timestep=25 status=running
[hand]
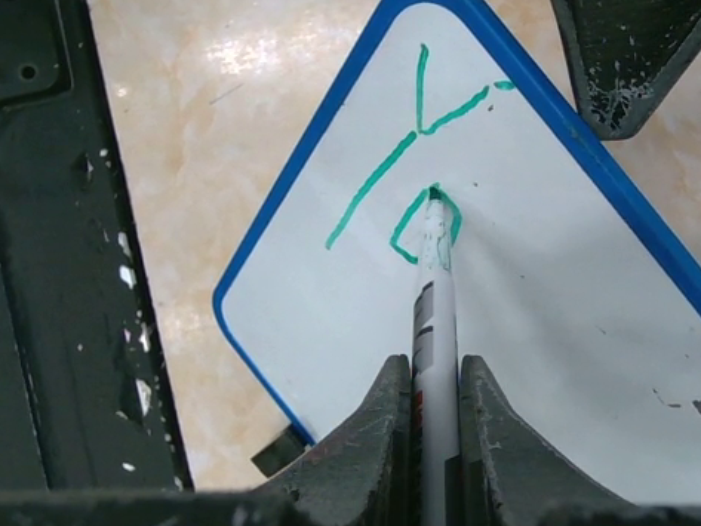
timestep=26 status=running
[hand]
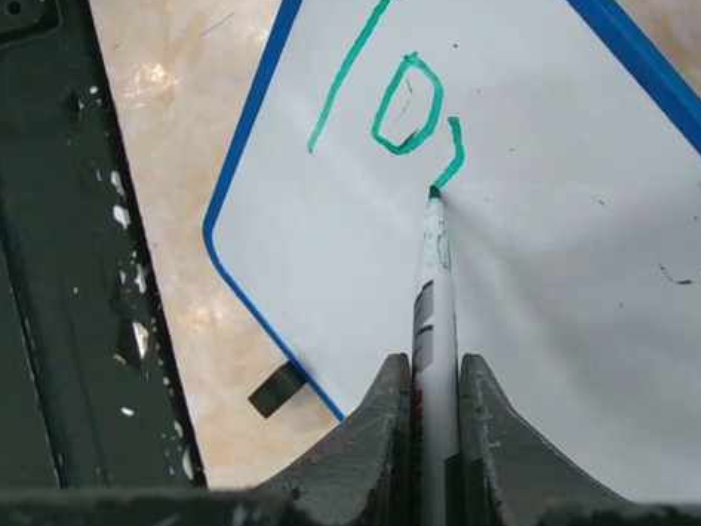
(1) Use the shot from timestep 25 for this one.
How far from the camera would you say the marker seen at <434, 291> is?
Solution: 0.147m.
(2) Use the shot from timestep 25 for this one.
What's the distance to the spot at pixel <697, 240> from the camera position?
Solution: 0.305m.
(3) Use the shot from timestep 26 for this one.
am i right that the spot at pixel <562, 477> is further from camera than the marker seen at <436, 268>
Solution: No.
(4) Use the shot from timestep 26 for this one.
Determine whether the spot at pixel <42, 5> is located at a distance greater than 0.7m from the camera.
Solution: No.
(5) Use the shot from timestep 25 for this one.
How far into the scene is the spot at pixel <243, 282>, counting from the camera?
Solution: 0.277m.
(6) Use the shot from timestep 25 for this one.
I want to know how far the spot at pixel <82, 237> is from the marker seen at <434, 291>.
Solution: 0.254m.
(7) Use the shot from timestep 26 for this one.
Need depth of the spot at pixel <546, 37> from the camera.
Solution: 0.133m.
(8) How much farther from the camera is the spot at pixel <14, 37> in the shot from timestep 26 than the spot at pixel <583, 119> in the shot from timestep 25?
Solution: 0.206m.
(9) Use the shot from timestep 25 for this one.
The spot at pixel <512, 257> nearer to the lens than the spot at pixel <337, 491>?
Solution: No.
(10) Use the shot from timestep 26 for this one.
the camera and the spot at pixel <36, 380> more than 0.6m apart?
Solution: No.
